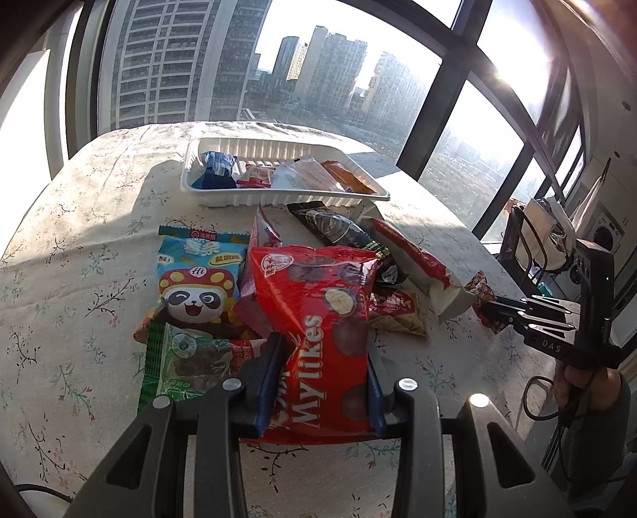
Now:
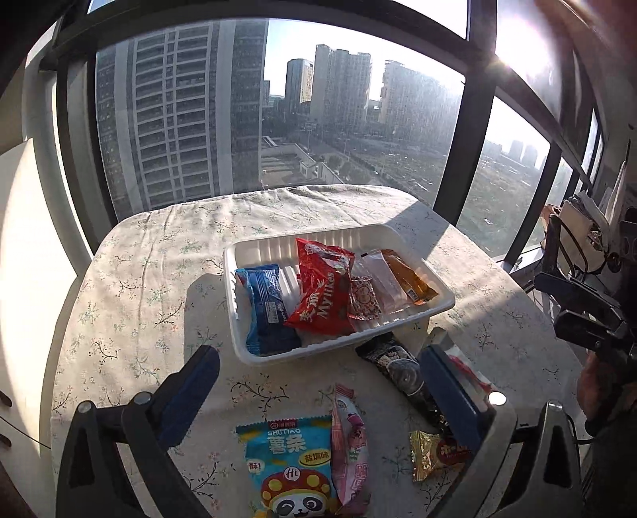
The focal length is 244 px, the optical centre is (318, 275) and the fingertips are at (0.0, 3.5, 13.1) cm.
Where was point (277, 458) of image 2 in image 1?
[188, 257]
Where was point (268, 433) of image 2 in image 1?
[187, 239]
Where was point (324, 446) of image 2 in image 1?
[238, 252]
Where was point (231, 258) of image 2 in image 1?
[194, 145]
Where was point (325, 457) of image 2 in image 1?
[235, 258]
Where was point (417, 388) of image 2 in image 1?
[340, 235]
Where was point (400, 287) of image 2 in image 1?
[337, 182]
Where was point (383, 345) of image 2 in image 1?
[313, 207]
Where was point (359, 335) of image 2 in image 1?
[290, 189]
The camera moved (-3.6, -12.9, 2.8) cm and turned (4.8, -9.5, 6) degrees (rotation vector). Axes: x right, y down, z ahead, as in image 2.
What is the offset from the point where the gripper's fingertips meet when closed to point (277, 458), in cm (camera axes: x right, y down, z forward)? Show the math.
Same point in image 1: (188, 257)
Lens distortion: too large to triangulate
Depth by eye ≈ 14.5 cm
Right of the camera ≈ -3.1 cm
Down from the camera ≈ 13.8 cm
Offset = (right, down, depth) - fingertips = (-3.1, 13.8, 14.5) - (0.0, 3.5, 13.1) = (-3.1, 10.3, 1.4) cm
Would closing now pinch that exact spot? no
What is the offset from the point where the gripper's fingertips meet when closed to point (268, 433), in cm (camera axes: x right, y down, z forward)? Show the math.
Same point in image 1: (187, 239)
Lens distortion: too large to triangulate
Depth by eye ≈ 16.0 cm
Right of the camera ≈ -3.9 cm
Down from the camera ≈ 12.4 cm
Offset = (right, down, depth) - fingertips = (-3.9, 12.4, 16.0) - (0.0, 3.5, 13.1) = (-3.9, 8.9, 2.9) cm
Would closing now pinch that exact spot? no
